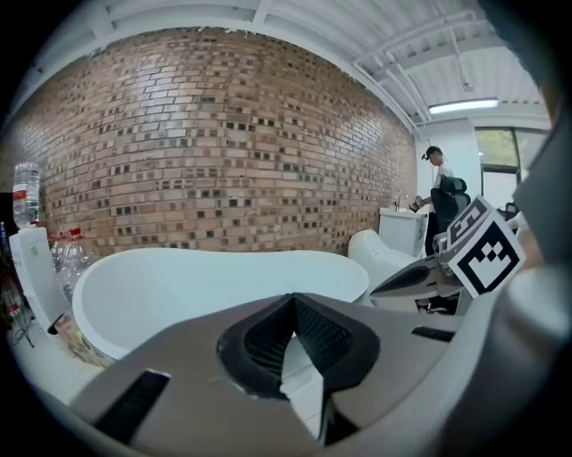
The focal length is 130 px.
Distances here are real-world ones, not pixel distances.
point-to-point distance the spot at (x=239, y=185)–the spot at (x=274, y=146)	14.1 inches
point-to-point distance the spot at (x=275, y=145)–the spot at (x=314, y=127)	15.8 inches
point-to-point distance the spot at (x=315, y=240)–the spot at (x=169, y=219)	42.0 inches
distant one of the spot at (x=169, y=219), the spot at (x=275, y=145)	The spot at (x=275, y=145)
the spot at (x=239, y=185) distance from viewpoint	31.4 inches
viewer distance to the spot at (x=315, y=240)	45.0 inches
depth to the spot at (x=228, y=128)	27.4 inches
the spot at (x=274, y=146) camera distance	33.5 inches
